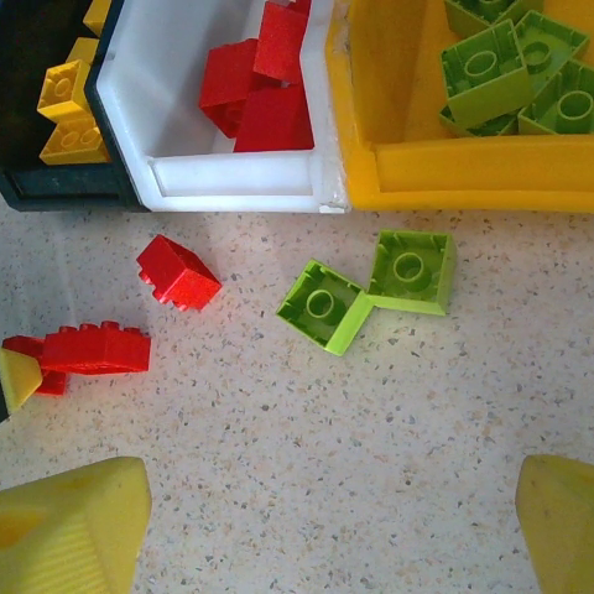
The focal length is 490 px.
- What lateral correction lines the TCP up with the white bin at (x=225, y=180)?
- Left 51 mm.
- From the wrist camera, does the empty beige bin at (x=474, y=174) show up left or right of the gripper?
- Not found.
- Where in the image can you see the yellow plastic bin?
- (x=496, y=173)
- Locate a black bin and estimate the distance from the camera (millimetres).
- (x=1, y=162), 300 mm
